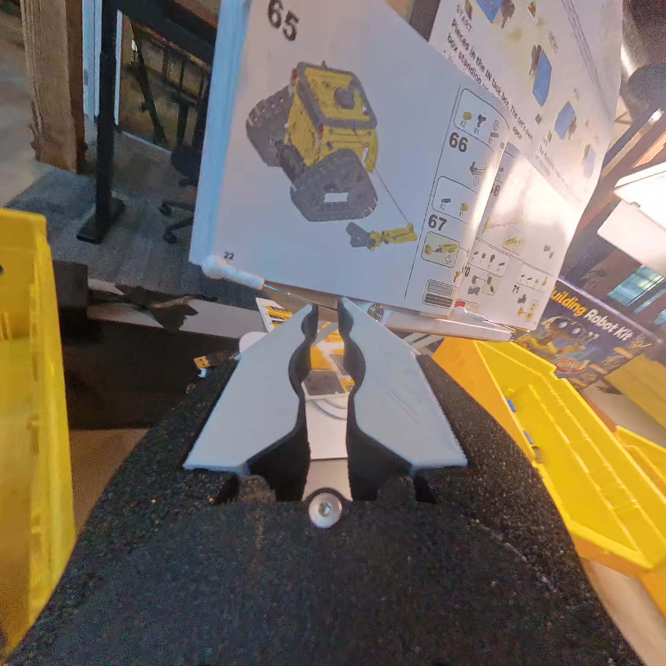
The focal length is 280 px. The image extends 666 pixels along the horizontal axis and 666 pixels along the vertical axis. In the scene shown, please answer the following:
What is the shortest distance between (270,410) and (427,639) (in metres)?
0.05

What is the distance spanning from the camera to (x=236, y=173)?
10.8cm

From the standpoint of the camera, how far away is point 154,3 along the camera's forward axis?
3.023ft

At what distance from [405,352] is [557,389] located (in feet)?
1.74

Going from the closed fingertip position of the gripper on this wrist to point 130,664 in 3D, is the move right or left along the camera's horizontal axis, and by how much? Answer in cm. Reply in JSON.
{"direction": "left", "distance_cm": 2.7}

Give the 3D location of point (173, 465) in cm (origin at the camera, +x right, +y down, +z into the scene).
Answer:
(-3.6, 3.0, 6.3)

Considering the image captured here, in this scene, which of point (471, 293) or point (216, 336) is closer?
point (471, 293)

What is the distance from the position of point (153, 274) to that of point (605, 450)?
65.89 inches

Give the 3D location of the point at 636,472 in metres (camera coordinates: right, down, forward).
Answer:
(0.369, 0.170, 0.339)

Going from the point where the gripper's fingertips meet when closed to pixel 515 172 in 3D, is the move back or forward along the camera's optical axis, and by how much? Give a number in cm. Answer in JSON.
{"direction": "forward", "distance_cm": 6.1}

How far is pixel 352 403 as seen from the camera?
0.08 metres

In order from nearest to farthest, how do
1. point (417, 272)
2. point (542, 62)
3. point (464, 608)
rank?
point (464, 608), point (417, 272), point (542, 62)

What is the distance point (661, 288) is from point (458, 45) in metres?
0.61

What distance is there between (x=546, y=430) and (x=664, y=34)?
4649mm

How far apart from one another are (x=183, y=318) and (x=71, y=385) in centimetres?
12.2

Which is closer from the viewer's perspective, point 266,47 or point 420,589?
point 420,589

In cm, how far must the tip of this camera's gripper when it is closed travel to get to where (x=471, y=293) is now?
14.4

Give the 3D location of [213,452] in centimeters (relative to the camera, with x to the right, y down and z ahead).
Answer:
(-2.8, 2.8, 6.6)

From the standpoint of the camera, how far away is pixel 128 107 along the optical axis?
2.65 metres

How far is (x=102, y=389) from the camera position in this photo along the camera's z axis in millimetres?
222

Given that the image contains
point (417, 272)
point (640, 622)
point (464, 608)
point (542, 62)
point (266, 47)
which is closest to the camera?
point (464, 608)

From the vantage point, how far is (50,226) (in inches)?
50.78

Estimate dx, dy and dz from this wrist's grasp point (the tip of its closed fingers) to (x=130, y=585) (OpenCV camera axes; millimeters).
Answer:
(-31, 53, -110)

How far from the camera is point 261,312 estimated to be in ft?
1.30

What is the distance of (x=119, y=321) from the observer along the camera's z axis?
27.8cm

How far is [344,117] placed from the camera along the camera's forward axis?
4.88 inches

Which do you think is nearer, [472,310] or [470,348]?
[472,310]
